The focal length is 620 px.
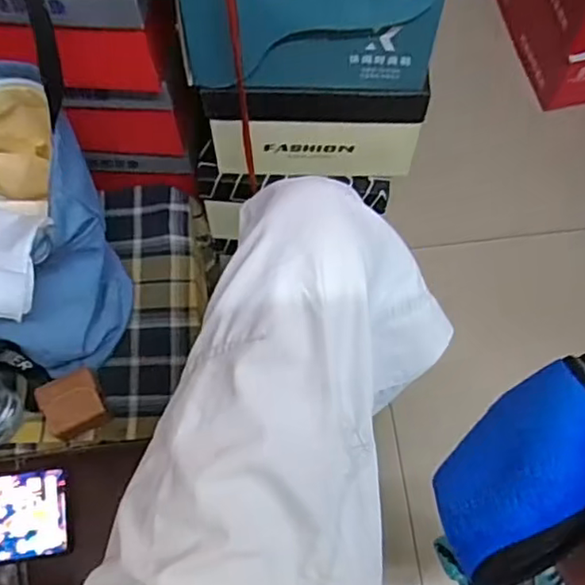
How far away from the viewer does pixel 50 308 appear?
57.0cm

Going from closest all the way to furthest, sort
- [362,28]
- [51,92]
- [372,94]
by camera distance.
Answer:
[51,92] → [362,28] → [372,94]

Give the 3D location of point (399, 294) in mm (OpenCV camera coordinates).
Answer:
(82, 4, 484)

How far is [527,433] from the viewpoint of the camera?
1.413ft

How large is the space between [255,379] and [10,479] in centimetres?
28.4

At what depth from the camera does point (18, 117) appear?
598 millimetres

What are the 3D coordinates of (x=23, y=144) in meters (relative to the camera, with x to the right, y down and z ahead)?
(-0.252, -0.134, 0.611)

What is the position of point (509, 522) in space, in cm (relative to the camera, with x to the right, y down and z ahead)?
(14.5, 15.4, 39.6)

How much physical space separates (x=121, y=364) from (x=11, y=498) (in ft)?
0.571

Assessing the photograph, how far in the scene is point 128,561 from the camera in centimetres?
36.3

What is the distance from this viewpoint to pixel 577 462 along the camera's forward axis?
40.1 centimetres

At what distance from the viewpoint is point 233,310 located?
1.325ft

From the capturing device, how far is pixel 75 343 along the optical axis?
58.6 centimetres

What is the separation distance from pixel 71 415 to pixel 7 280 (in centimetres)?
17.5

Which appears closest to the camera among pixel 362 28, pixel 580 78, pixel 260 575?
pixel 260 575

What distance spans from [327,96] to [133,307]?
0.949 feet

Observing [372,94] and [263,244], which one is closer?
[263,244]

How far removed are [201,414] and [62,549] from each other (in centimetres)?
22.3

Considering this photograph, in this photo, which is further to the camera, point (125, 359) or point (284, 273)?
point (125, 359)

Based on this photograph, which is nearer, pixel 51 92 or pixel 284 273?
pixel 284 273

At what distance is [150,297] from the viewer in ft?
2.242

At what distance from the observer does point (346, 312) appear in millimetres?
410

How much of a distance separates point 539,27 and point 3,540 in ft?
4.056
